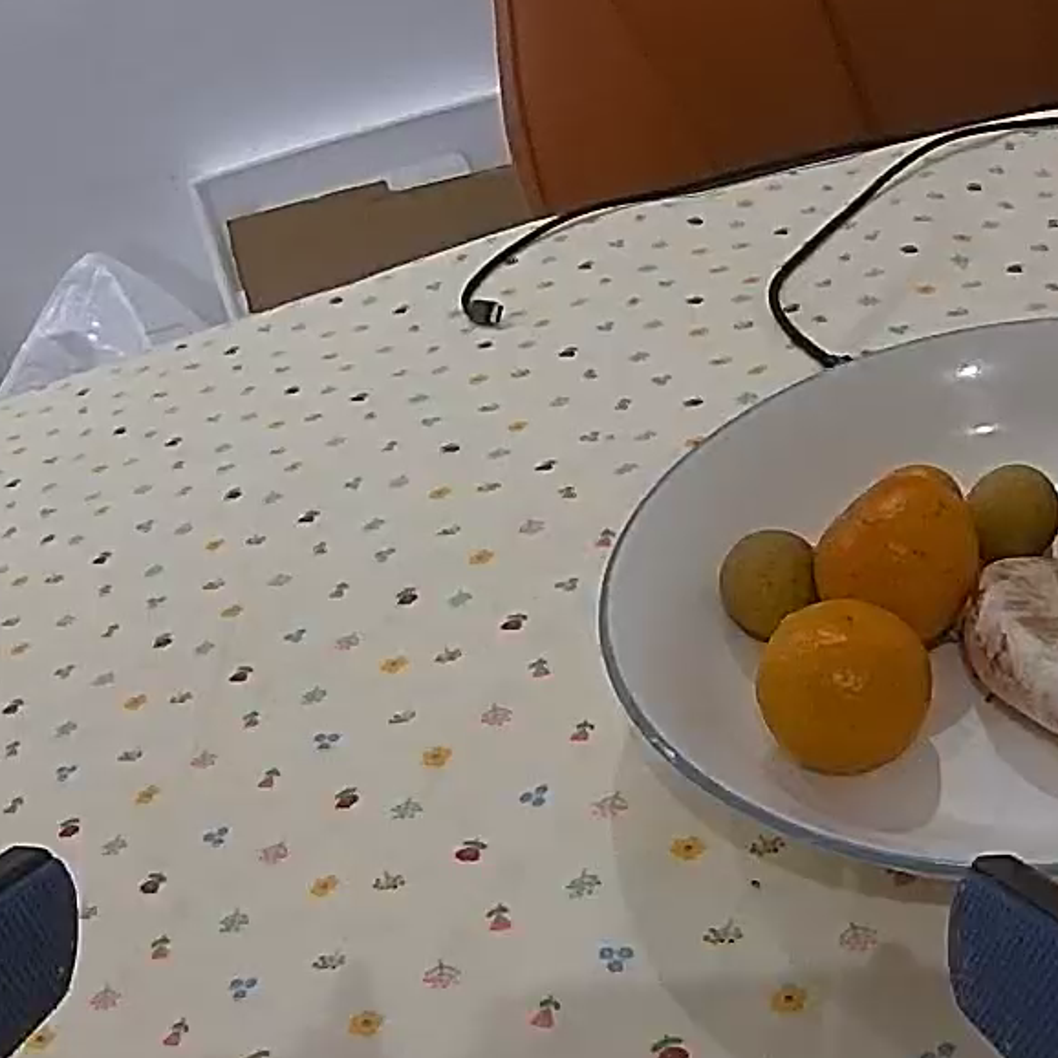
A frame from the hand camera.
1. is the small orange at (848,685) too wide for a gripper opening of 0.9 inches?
Yes.
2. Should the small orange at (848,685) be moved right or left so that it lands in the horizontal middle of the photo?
Left.
